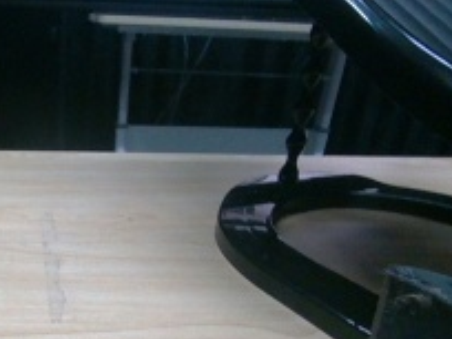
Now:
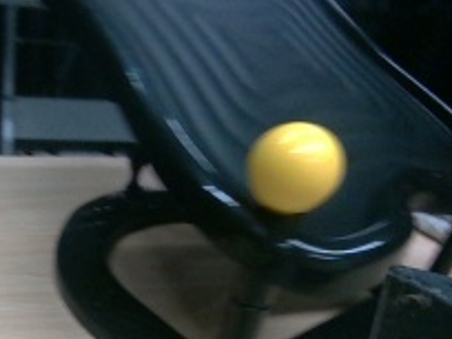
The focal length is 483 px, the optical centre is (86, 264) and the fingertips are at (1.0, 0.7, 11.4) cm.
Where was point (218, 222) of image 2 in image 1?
out of view
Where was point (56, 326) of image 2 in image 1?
[232, 287]
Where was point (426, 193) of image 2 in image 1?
out of view
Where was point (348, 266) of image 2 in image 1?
out of view
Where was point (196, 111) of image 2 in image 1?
[425, 21]
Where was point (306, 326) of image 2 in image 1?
out of view
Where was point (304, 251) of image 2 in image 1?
out of view
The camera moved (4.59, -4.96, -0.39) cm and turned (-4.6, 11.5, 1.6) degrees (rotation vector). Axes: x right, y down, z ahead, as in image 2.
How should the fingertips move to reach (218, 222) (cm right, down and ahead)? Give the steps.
In image 1: out of view, so can't triangulate
Depth ≈ 18.7 cm
Right of the camera = (x - centre x) × depth / focal length = (218 - 86) × 18.7 / 483 = 5.1 cm
Down from the camera = (y - centre y) × depth / focal length = (222 - 264) × 18.7 / 483 = -1.6 cm
Offset = (right, down, depth) - fingertips = (5.1, -1.6, 18.7) - (1.0, 0.7, 11.4) = (4.1, -2.3, 7.3) cm
Would closing now pinch that exact spot? no
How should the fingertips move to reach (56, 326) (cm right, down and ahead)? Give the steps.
In image 1: (232, 287)
Lens distortion: small
Corrected for the turn = (232, 287) rotated by (4.6, -11.5, -1.6) degrees = (131, 245)
Shift in y = 245 - 326 = -81 px
Pixels from centre = 245 - 264 = -19 px
Depth = (focal length × move down - pixels from centre × move ahead) / shift = (483 × (-4.96) - (-19) × (-0.39)) / (-81) = (-2395.68 - 7.41) / (-81) = -2403.09 / (-81) = 29.7 cm
Right of the camera = (x - centre x) × depth / focal length = (56 - 86) × 29.7 / 483 = -1.8 cm
Down from the camera = (y - centre y) × depth / focal length = (326 - 264) × 29.7 / 483 = 3.8 cm
Offset = (right, down, depth) - fingertips = (-1.8, 3.8, 29.7) - (1.0, 0.7, 11.4) = (-2.8, 3.1, 18.3) cm
Would closing now pinch that exact spot? no
